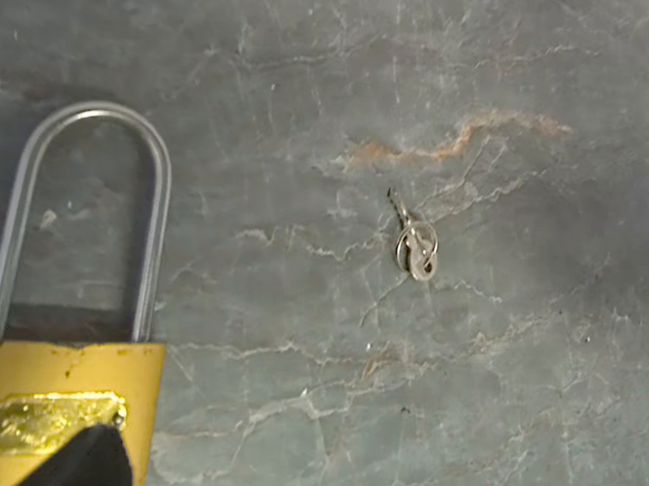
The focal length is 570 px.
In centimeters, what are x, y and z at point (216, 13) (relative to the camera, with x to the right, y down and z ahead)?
(-4.2, -8.6, 22.5)

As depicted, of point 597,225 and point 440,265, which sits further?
point 597,225

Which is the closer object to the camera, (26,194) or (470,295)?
(26,194)

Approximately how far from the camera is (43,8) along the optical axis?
19.5cm

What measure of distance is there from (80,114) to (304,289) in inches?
4.09

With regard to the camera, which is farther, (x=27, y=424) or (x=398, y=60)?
(x=398, y=60)

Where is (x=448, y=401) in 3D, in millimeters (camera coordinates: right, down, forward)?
(61, 68, 285)

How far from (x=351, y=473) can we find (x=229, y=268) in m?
0.095

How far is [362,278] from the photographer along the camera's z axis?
260 mm

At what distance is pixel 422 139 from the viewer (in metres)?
0.281

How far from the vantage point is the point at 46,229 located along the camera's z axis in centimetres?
19.7

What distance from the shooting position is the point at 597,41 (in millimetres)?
368

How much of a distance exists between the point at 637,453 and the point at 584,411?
0.063 meters

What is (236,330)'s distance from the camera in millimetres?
230

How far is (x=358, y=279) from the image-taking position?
0.849 feet

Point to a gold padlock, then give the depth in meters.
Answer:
(37, 385), 0.183 meters

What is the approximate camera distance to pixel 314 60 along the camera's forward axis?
248mm

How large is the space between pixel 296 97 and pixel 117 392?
0.121 meters
